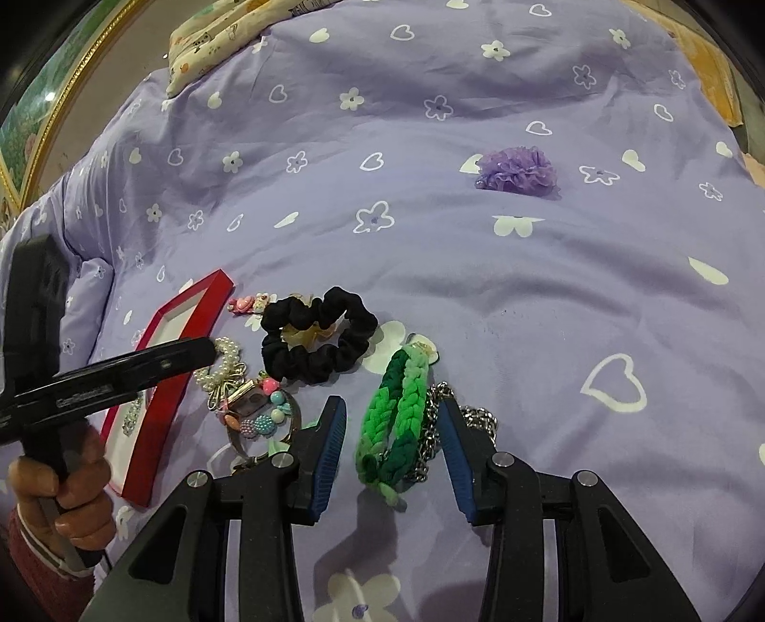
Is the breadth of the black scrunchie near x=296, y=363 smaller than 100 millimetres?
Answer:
yes
